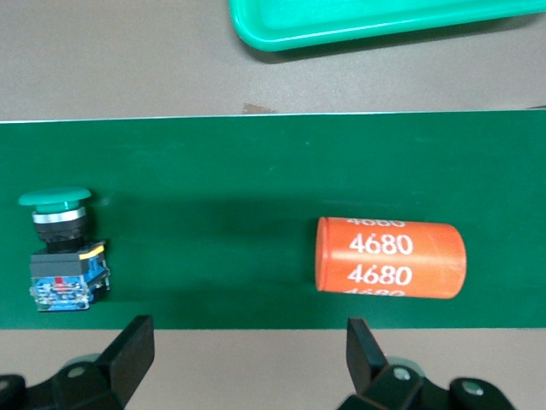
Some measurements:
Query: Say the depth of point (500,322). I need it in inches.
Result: 9.0 inches
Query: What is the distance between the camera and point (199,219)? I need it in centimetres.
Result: 22.2 centimetres
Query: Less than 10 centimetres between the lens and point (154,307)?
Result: nope
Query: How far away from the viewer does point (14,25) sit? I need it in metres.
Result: 0.273 metres
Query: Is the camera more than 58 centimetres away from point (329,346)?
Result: nope
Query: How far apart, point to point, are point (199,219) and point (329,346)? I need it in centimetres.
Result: 18.9 centimetres
